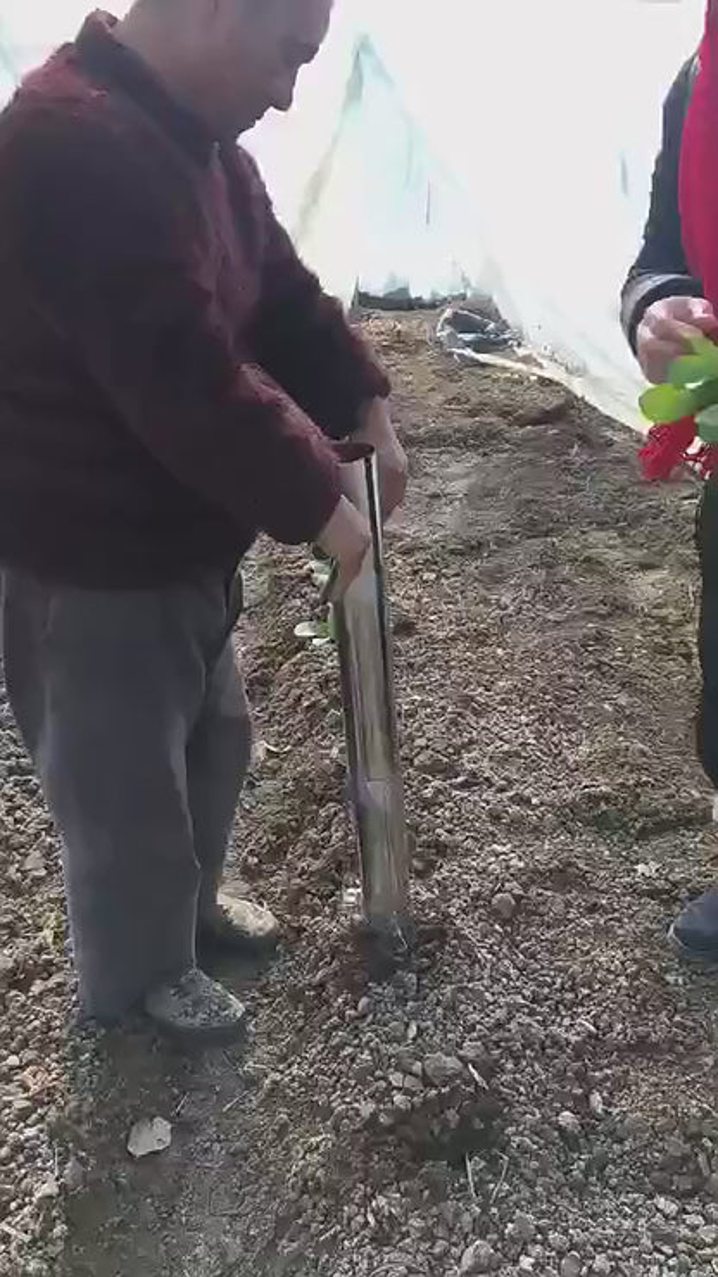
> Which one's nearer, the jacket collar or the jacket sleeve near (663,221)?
jacket collar
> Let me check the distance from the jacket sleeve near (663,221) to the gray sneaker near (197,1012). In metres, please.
1.36
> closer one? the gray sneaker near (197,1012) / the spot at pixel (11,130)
spot at pixel (11,130)
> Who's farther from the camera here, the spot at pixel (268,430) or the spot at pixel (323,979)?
spot at pixel (323,979)
